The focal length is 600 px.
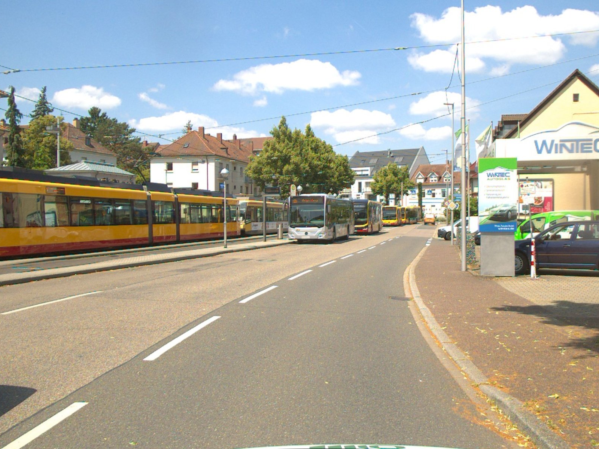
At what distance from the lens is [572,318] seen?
30.4ft

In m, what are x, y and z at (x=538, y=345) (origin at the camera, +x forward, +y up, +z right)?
(7.31, -1.41, 2.93)

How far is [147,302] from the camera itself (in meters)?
11.2

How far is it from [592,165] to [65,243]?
74.8 ft

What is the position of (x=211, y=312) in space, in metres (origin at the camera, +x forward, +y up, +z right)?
(10.28, -1.41, -1.48)

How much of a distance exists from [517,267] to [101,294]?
11.0 m

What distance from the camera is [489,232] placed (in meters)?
16.0

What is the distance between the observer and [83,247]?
89.4ft

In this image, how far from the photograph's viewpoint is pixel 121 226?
30.3 meters

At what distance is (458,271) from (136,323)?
11.1 meters

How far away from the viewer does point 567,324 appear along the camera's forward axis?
8.66m

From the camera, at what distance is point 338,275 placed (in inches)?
667

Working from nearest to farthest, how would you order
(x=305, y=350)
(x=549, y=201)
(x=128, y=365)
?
(x=128, y=365), (x=305, y=350), (x=549, y=201)

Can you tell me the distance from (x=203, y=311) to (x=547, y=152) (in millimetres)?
16482

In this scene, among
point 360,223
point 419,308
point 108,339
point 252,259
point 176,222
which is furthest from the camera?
point 360,223

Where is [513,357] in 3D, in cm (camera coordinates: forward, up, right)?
(666, -142, 239)

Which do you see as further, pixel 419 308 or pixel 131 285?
pixel 131 285

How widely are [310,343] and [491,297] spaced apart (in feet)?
18.4

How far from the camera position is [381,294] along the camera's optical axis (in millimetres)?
13070

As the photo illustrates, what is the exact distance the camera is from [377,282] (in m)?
15.5

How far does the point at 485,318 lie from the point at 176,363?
16.6 ft

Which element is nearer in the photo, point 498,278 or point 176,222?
point 498,278

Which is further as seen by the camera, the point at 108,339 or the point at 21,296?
the point at 21,296
